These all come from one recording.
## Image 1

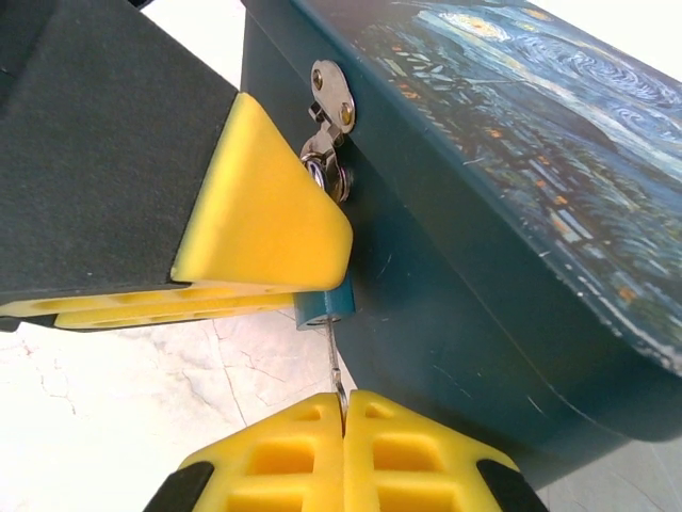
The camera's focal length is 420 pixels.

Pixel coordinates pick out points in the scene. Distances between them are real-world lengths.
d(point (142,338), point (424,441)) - 18.0 cm
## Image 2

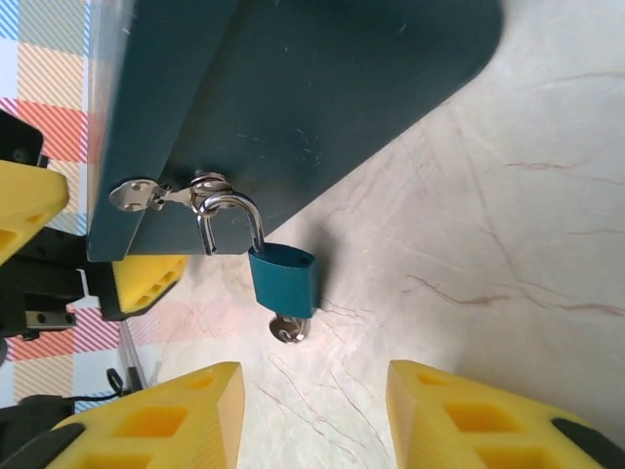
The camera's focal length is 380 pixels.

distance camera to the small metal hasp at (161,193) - 11.5 cm
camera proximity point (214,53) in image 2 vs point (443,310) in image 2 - point (214,53) in image 2
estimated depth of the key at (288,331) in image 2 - 15.3 cm
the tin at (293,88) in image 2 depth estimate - 8.4 cm
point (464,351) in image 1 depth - 9.1 cm
